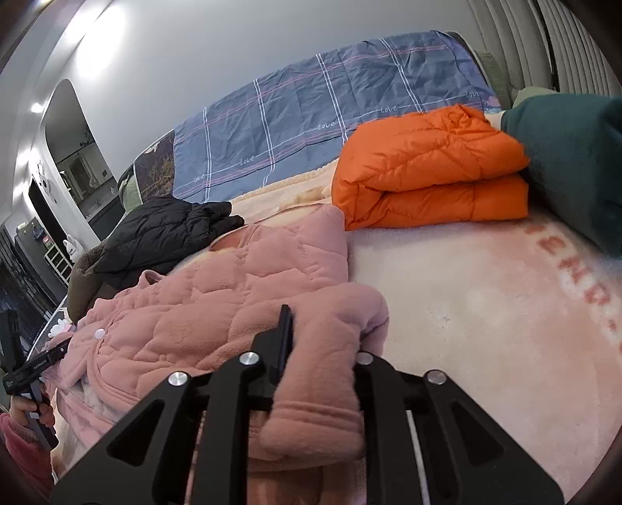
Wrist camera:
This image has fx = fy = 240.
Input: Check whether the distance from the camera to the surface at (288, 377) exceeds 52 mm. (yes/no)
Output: Yes.
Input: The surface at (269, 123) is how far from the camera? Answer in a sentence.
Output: I'd say 904 mm.
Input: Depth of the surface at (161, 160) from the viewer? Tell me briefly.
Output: Estimated at 1125 mm.
